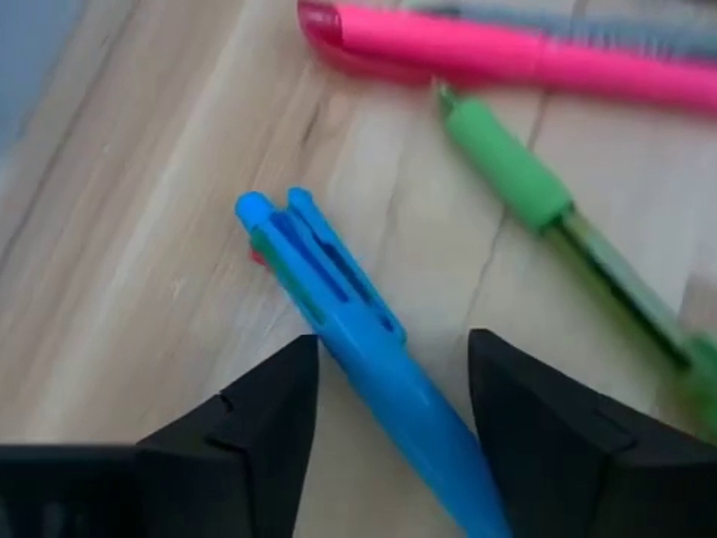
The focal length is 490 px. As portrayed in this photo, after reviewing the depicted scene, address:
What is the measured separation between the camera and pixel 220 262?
0.364 feet

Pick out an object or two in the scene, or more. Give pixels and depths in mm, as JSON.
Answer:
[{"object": "slim green pen", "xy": [572, 245], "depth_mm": 100}, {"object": "bright blue plastic click pen", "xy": [363, 336], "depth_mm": 94}, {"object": "pink highlighter", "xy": [557, 67], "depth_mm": 105}]

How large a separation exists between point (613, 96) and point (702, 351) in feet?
0.185

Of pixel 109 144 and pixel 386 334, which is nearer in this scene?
pixel 386 334

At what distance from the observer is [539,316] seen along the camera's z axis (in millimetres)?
101

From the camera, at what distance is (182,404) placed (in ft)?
0.350

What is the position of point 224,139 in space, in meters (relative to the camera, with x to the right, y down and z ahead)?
(-0.032, -0.031, 0.115)

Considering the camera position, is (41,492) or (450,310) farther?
(450,310)

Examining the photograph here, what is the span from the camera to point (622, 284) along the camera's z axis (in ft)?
0.317

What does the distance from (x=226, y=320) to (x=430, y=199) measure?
53 millimetres

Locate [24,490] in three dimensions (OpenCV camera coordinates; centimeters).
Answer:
(-2.4, 1.6, 3.4)

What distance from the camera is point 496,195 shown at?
0.106 m

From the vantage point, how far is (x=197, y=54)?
12.0 centimetres

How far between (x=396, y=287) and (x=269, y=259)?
2.8 centimetres

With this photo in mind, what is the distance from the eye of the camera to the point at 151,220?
115 millimetres

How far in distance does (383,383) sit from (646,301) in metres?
0.055

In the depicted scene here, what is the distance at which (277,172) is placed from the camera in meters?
0.113

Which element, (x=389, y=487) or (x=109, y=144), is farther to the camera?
(x=109, y=144)
